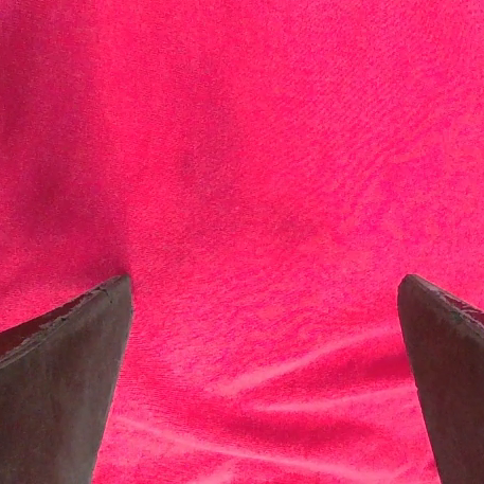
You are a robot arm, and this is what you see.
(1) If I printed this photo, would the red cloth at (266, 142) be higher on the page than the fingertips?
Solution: Yes.
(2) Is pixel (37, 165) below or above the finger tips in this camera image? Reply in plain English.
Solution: Pixel (37, 165) appears above the finger tips in the camera image.
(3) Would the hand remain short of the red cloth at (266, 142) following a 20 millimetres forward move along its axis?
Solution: Yes.
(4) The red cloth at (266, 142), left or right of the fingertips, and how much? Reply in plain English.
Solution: In the left-right direction, the red cloth at (266, 142) is displaced from the claw by 1 millimetre to the right.
